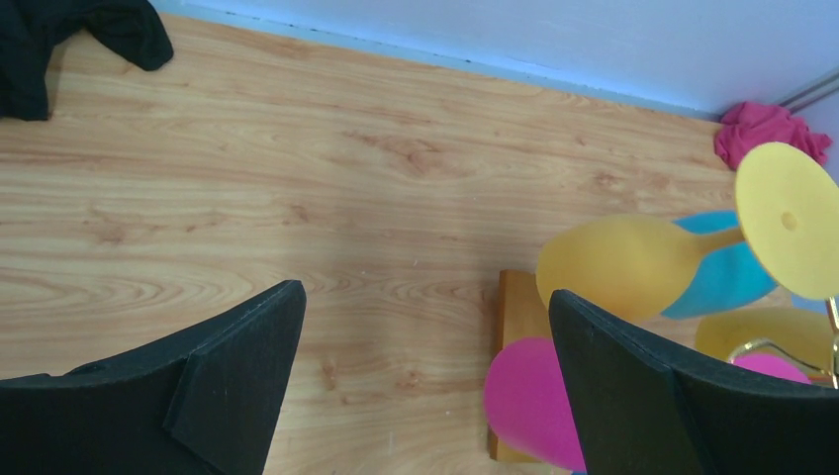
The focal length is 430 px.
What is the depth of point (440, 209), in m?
0.546
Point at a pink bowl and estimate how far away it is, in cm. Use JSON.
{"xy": [525, 398], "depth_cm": 28.1}
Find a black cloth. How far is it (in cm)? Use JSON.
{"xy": [39, 22], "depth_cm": 40.8}
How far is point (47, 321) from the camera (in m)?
0.379
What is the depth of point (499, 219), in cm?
57.1
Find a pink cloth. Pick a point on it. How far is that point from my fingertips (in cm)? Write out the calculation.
Where the fingertips would meet: at (425, 295), depth: about 14.9 cm
Pink cloth: at (759, 124), depth: about 75.6 cm
Forward = object depth - fingertip depth = 75.6 - 14.9 = 60.7 cm
Right of the fingertips: about 59.6 cm
Down from the fingertips: about -22.9 cm
Distance = sqrt(forward^2 + right^2 + down^2) = sqrt(60.7^2 + 59.6^2 + (-22.9)^2) = 88.1 cm
